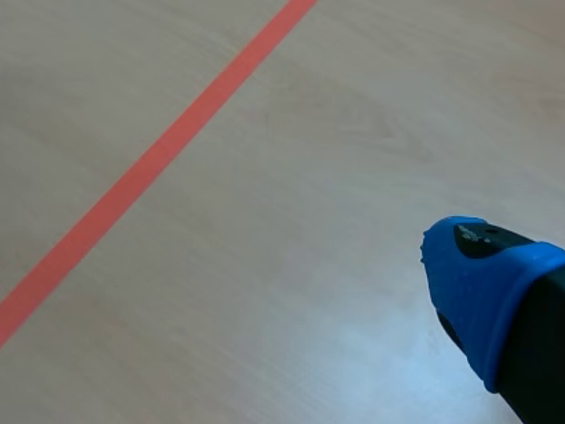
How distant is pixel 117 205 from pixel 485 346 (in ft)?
0.968

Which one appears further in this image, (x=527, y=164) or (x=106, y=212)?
(x=527, y=164)

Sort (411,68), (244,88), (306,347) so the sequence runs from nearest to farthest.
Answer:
(306,347) → (244,88) → (411,68)

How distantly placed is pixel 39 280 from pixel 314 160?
0.200 metres

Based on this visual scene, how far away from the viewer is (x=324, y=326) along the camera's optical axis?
12.77 inches

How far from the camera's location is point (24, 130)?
37.6cm

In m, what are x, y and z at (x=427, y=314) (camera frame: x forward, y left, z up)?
(0.336, -0.089, -0.063)

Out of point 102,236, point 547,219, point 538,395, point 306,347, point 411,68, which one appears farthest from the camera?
point 411,68

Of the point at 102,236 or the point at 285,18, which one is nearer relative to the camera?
the point at 102,236

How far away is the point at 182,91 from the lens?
1.344 ft

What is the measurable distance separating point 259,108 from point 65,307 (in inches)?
7.86

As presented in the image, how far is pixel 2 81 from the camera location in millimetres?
397

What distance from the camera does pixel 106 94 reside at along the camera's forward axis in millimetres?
401

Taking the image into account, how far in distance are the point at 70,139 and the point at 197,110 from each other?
0.307ft

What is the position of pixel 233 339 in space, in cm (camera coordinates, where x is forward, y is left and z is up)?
(31.4, 2.9, -7.5)

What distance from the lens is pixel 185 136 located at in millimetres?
387

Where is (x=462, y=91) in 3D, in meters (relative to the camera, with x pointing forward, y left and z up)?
(0.439, -0.143, 0.096)

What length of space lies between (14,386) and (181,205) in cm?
14.7

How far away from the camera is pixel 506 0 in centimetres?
50.6

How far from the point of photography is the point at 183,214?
35.4 centimetres

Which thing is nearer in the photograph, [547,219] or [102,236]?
[102,236]

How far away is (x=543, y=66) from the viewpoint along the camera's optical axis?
464mm

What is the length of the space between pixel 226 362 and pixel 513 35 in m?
0.378
